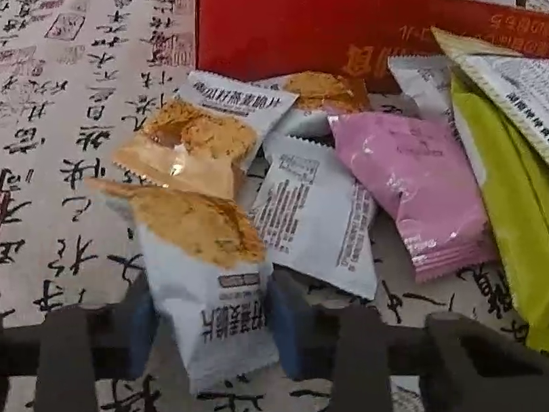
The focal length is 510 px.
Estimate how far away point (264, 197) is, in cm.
20.2
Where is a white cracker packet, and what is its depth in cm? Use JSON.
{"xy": [211, 268], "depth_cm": 12.3}
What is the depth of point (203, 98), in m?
0.259
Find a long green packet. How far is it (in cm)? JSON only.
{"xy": [529, 221], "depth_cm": 16.6}
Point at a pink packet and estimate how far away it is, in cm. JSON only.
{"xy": [415, 181], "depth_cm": 19.0}
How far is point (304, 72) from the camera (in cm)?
28.6
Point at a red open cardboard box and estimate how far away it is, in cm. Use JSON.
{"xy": [361, 31], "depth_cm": 27.5}
